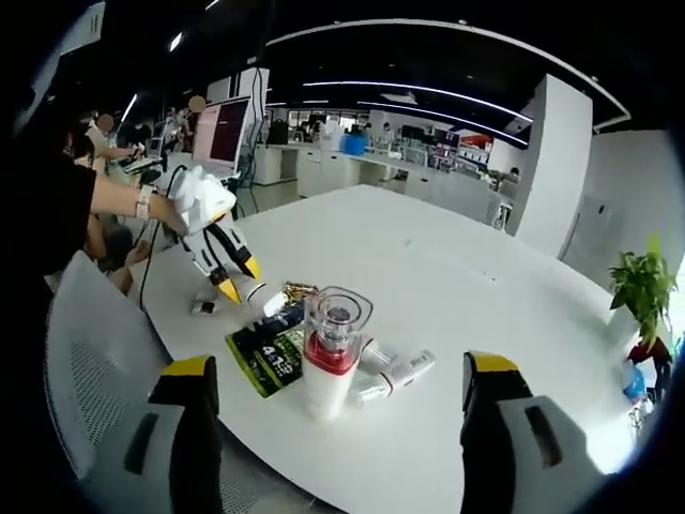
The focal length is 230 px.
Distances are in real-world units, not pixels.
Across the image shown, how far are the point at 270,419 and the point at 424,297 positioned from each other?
1.140 feet

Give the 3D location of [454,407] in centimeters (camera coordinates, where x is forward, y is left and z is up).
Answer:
(21.9, -14.8, -19.9)

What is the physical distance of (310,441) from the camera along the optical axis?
178 mm

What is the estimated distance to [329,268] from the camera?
0.471 meters

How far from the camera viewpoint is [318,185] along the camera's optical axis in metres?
3.045

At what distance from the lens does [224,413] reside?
184mm

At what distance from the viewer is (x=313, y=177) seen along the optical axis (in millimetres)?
3037

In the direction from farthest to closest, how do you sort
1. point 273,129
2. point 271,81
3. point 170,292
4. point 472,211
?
point 271,81 → point 273,129 → point 472,211 → point 170,292

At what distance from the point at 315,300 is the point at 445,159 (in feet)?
17.731

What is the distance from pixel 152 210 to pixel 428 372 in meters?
0.453

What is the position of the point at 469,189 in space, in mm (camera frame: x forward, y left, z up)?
(1121, -747, 391)

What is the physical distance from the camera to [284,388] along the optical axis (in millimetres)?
232

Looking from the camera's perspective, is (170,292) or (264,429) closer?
(264,429)

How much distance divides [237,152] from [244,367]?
21.56 inches

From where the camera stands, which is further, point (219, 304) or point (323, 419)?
point (219, 304)

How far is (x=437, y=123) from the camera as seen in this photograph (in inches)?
172.62

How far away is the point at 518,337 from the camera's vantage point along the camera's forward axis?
0.326 meters
